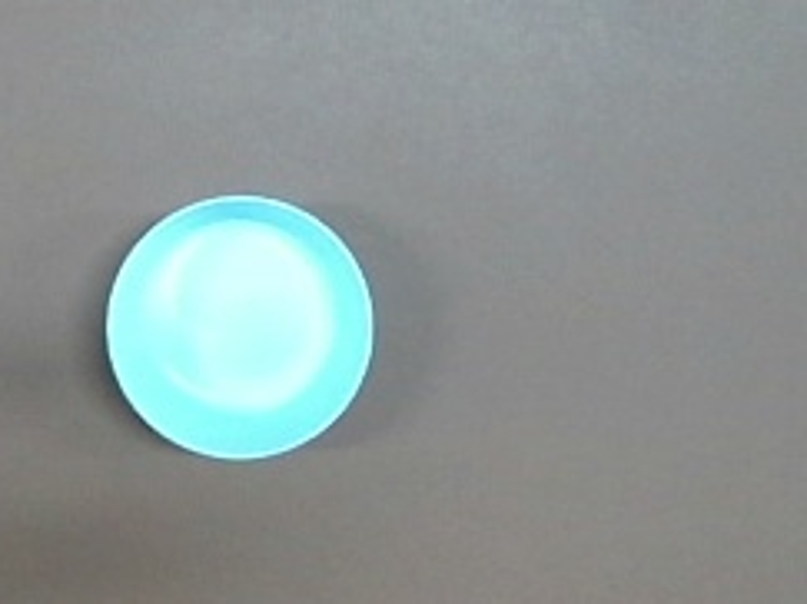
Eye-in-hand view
true width of the blue bowl (cm):
12.2
viewer distance to the blue bowl (cm):
59.9
